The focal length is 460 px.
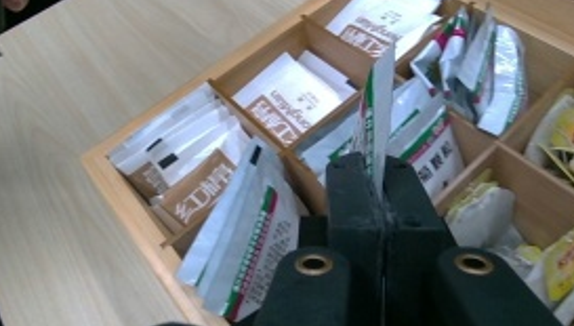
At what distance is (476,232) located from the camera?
0.685ft

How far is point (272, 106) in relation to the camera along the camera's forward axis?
268 mm

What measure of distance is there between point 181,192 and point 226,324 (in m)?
0.090

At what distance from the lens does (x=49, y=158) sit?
36.0 centimetres

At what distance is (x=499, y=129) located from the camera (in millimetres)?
198

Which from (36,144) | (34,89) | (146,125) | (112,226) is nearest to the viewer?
(146,125)

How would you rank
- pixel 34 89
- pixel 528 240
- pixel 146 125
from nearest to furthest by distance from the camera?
pixel 528 240, pixel 146 125, pixel 34 89

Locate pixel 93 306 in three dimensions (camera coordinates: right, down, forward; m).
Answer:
(-0.115, 0.086, 0.282)

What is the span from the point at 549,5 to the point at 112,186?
0.799 ft

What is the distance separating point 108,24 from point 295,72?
0.252 m

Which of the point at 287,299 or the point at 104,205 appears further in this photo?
the point at 104,205

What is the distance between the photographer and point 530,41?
0.230 meters

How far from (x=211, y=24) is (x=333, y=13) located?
0.161 m

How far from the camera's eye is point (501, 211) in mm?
210

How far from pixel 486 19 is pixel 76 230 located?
0.285 meters

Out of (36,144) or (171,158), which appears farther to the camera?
(36,144)

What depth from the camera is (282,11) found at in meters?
0.402

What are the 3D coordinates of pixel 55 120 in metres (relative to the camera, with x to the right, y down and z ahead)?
(-0.186, -0.034, 0.383)

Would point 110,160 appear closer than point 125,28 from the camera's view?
Yes

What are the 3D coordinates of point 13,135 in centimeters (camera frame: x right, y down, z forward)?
(-21.8, -2.2, 38.3)

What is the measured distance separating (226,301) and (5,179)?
0.860ft

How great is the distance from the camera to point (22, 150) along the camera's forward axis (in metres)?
0.371

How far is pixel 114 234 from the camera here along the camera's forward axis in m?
0.308
